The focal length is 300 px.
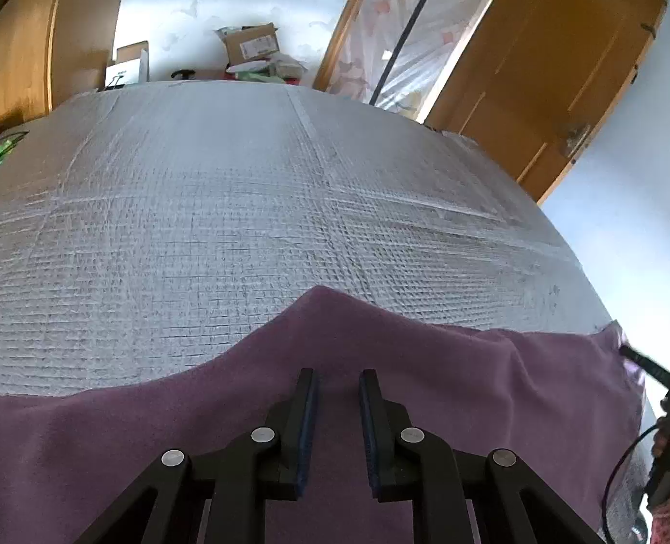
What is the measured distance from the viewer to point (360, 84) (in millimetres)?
1492

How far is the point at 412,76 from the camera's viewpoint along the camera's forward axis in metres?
1.507

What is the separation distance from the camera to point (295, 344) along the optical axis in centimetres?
12.5

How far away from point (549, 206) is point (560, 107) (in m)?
0.509

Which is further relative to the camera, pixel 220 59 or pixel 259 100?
pixel 220 59

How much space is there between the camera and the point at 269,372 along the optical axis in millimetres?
115

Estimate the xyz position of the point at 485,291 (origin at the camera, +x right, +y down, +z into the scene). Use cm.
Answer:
(12.2, 1.4, 22.1)

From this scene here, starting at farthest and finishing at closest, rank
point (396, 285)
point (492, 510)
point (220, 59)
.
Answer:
point (220, 59)
point (396, 285)
point (492, 510)

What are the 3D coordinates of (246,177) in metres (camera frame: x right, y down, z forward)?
(-0.068, -0.073, 0.214)

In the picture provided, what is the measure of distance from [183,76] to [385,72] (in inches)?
43.69

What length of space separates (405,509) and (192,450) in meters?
0.092

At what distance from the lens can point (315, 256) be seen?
0.183 m

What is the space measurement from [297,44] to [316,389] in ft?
4.501

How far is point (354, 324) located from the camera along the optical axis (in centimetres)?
13.8

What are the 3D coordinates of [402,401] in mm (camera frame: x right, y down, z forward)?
(32, 60, 127)

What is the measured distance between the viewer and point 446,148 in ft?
1.506

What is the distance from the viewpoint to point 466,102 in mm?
1369

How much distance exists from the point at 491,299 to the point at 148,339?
9.31 inches

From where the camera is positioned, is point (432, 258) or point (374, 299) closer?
point (374, 299)

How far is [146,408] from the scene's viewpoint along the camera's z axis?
0.089 m

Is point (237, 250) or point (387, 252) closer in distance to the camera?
point (237, 250)

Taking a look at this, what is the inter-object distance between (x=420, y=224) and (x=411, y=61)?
1.734 meters

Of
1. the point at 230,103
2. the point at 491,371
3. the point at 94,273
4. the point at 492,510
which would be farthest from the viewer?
the point at 230,103
